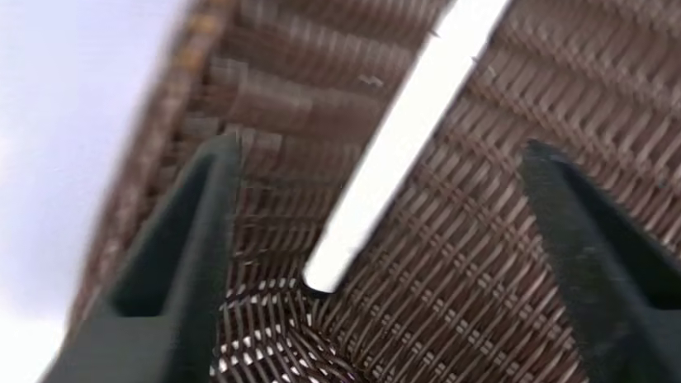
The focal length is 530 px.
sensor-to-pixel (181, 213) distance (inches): 3.8
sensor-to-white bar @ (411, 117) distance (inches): 8.0
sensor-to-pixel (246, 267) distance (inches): 8.3
